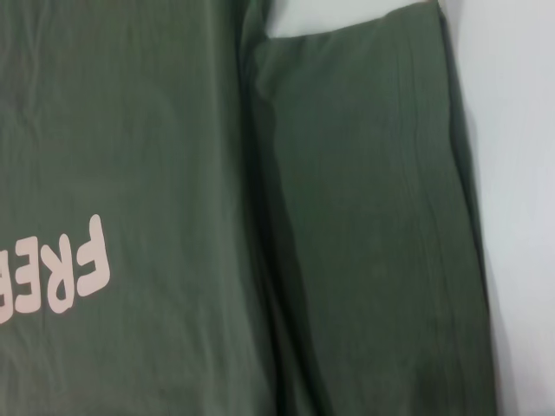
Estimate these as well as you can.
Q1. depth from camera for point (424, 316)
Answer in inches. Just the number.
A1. 7.9

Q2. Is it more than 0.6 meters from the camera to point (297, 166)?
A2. no

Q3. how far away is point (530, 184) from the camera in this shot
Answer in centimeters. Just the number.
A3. 18.2

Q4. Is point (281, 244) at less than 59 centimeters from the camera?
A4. yes

